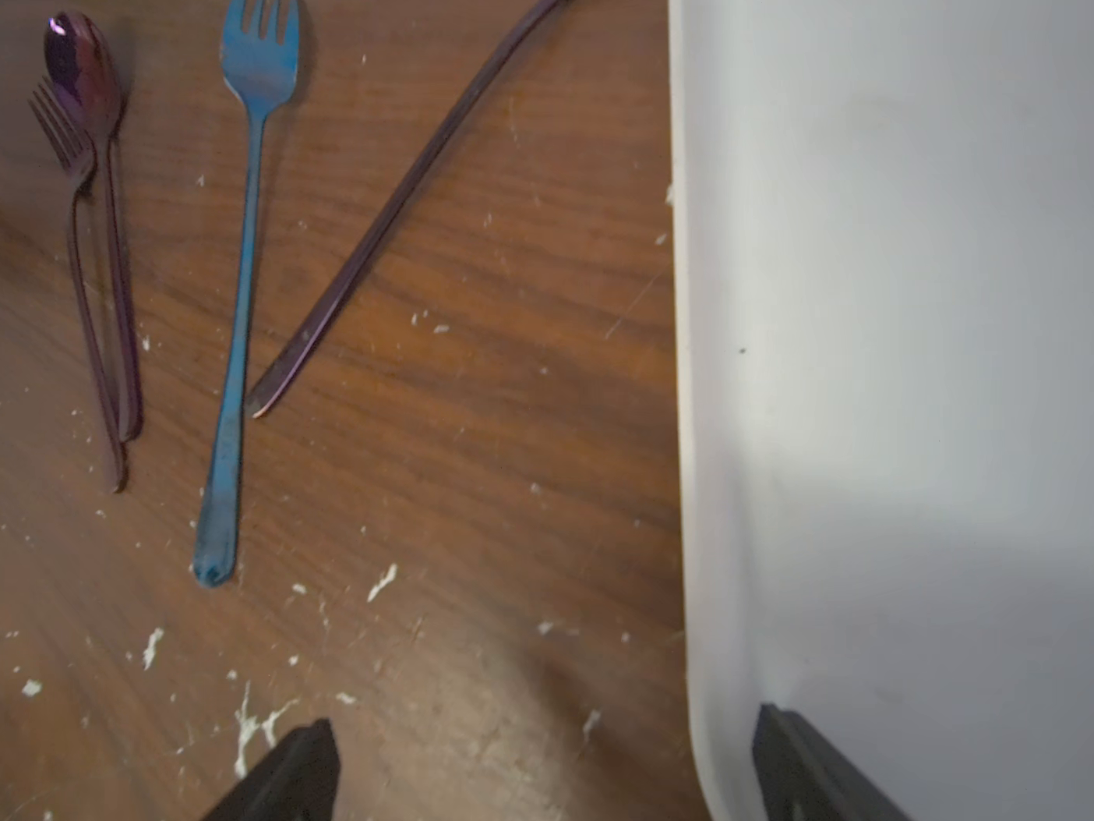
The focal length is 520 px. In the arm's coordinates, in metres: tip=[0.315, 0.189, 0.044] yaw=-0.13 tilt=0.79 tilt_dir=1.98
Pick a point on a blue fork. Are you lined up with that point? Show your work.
Blue fork: at (262, 60)
Where the gripper would land if it went straight down: (569, 716)
Error right in the image: about -0.114 m
Error up in the image: about 0.203 m
Image right, in the arm's axes = (cos(yaw), sin(yaw)) = (cos(-0.13), sin(-0.13)) = (0.992, -0.130)
Image up, in the arm's axes = (-sin(yaw), cos(yaw)) = (0.130, 0.992)
Move = error right * image right + error up * image up = -0.114 * (0.992, -0.130) + 0.203 * (0.130, 0.992) = (-0.087, 0.216) m
Target = tip + move = (0.315, 0.189) + (-0.087, 0.216) = (0.228, 0.405) m
Distance to move = sqrt((-0.087)^2 + 0.216^2) = 0.233 m
Lined up (within 0.02 m)? 0.233 >= 0.02, so no
